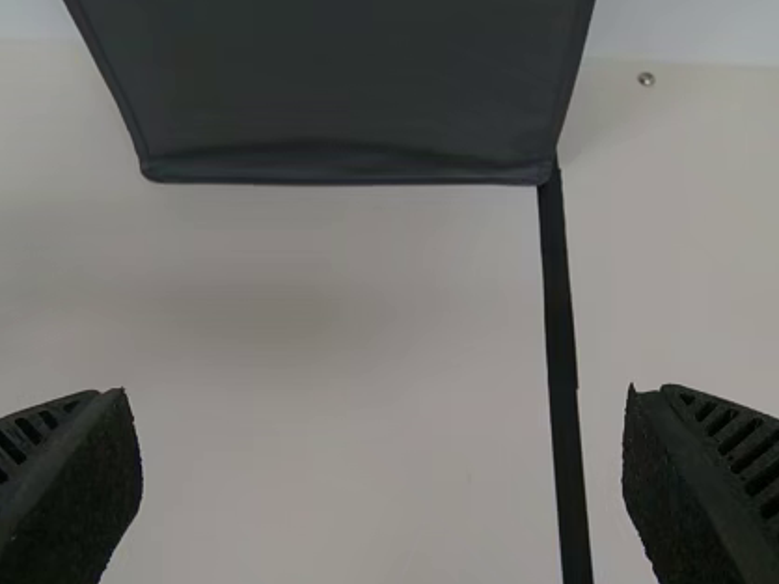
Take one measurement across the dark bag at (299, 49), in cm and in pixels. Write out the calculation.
Actual size ≈ 29.0 cm
Edge pixels: (90, 49), (580, 49)
Size in pixels = 580 − 90 = 490 px
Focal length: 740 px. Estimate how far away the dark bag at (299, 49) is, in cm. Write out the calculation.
Depth = focal length × actual size ÷ size in pixels = 740 × 29.0 ÷ 490 = 43.8 cm
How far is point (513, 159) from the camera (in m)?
0.523
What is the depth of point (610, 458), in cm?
45.3
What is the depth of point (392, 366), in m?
0.473
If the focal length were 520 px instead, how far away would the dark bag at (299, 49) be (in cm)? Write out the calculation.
Depth = focal length × actual size ÷ size in pixels = 520 × 29.0 ÷ 490 = 30.8 cm
